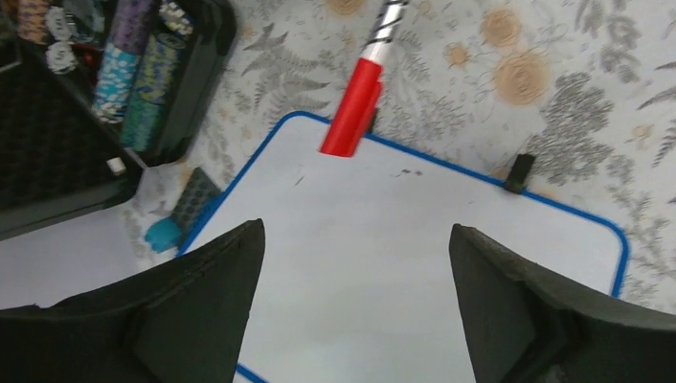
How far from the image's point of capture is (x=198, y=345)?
0.102m

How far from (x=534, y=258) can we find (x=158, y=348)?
0.265 meters

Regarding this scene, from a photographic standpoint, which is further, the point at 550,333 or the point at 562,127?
the point at 562,127

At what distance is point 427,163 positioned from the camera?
33.4cm

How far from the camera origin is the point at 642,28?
0.859ft

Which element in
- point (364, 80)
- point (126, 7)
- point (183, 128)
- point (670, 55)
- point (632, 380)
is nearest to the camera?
point (632, 380)

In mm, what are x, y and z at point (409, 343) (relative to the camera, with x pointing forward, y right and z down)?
(267, 47, 99)

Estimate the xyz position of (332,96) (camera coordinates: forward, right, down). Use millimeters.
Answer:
(398, -5, -92)

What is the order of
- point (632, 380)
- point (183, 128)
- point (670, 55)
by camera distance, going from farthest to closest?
point (183, 128) > point (670, 55) > point (632, 380)

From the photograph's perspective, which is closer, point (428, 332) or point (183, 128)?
point (428, 332)

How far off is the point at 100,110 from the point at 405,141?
0.356 metres

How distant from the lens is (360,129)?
16.3 centimetres

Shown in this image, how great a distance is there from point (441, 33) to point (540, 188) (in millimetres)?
150

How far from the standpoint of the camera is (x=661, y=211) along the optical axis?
0.284 meters

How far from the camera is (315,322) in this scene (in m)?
0.285

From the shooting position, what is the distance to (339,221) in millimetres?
322

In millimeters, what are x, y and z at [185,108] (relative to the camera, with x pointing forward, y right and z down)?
(456, -166, -91)

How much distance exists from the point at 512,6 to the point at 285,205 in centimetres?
23.3

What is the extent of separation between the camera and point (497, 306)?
3.85 inches

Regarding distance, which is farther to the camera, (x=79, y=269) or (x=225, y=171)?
(x=79, y=269)

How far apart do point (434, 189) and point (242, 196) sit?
15.8cm

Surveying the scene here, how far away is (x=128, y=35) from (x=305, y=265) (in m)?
0.312

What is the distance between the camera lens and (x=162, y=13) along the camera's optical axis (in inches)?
15.50
